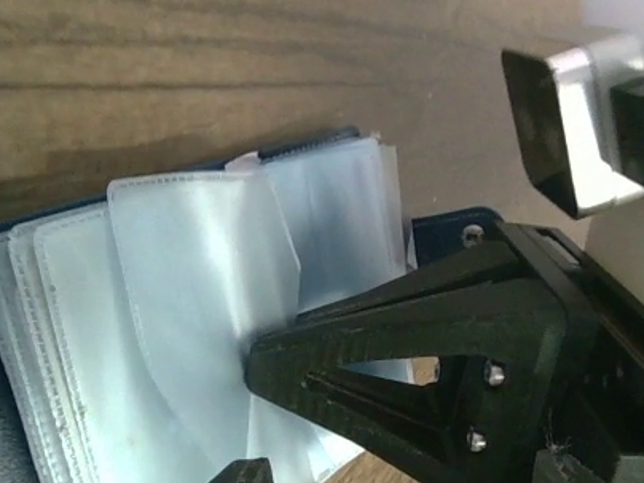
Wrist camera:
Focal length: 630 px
Find the distance between the surface at column 109, row 287 and the camera. ~0.136 metres
How much is the distance from the surface at column 109, row 287 to the surface at column 297, row 251? ~0.060 metres
Along the viewing direction, how far away is the surface at column 510, row 252? ~0.176 metres
